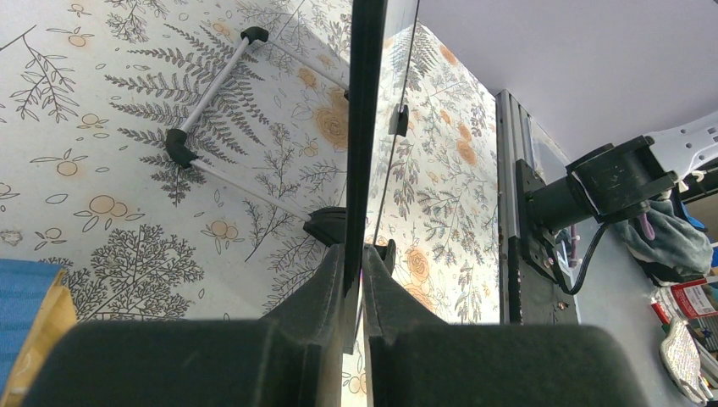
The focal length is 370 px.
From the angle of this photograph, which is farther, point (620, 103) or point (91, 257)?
point (620, 103)

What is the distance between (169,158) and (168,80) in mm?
63

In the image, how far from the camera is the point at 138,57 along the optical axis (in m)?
0.240

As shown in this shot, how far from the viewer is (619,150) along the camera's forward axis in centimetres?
41.4

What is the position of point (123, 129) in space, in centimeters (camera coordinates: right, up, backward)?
(-14.0, 4.6, -21.2)

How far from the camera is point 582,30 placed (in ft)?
2.011

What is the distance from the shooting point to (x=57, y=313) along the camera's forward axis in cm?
13.9

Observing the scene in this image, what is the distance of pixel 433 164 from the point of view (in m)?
0.419

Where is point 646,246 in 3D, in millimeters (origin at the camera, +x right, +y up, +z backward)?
(585, -79, -736)

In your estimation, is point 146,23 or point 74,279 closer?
point 74,279

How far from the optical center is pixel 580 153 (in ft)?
2.568

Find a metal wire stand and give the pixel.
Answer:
(212, 94)

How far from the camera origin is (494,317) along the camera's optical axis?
36.0cm

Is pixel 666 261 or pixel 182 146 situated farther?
pixel 666 261

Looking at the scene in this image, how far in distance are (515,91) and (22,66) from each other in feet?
2.381

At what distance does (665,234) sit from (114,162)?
0.910 meters

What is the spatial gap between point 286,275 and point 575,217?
40.0 centimetres

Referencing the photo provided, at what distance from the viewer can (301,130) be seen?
306mm
